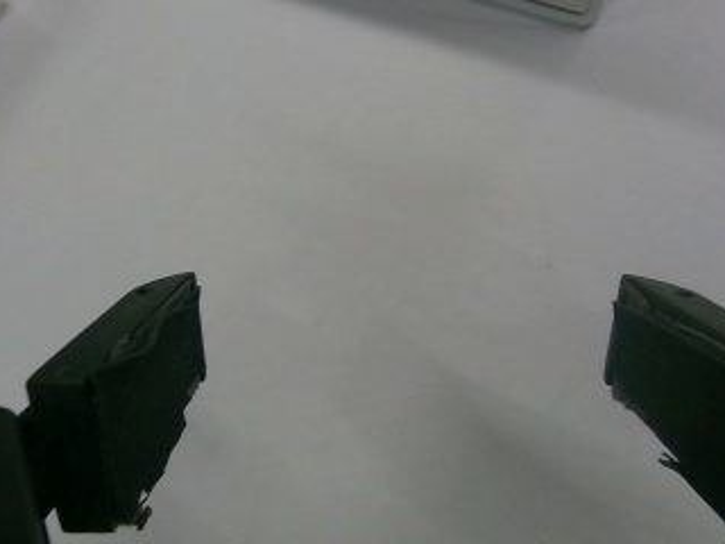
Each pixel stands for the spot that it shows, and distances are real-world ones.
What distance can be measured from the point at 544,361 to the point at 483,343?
18mm

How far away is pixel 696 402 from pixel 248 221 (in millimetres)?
133

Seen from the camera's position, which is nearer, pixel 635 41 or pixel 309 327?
pixel 309 327

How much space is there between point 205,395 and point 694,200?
173 mm

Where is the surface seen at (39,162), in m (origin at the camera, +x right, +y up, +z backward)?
(-0.119, 0.040, -0.179)

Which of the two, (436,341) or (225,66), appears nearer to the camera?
(436,341)

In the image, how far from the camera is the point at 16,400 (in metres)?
0.136

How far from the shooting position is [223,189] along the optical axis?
17.1 centimetres

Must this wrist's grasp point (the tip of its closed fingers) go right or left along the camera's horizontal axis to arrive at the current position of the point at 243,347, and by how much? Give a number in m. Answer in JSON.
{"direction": "left", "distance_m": 0.043}

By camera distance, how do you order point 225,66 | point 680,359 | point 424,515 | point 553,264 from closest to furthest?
point 680,359
point 424,515
point 553,264
point 225,66

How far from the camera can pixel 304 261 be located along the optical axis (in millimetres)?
157

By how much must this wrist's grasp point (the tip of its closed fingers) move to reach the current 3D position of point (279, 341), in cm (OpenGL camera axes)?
(-3.3, -1.2, -3.2)

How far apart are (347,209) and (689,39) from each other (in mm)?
170

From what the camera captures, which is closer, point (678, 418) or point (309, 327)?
point (678, 418)

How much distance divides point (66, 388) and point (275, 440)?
76 millimetres

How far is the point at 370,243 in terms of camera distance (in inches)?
6.32

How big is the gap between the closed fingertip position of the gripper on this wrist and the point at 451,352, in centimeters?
3.8

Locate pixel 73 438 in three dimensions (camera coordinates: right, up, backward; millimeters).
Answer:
(-38, -22, -63)

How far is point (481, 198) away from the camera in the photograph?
170mm

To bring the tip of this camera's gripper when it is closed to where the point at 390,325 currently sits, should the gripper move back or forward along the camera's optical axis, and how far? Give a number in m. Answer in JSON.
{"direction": "forward", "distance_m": 0.035}

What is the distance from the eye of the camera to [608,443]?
0.430 ft

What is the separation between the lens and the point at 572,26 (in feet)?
0.706

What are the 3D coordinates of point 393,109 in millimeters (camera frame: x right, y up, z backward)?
(12, 63, -190)

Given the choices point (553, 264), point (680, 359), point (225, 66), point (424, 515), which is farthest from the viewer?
point (225, 66)

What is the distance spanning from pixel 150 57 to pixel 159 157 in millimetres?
59

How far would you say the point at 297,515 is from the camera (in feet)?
0.400

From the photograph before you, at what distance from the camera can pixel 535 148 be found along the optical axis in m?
0.181
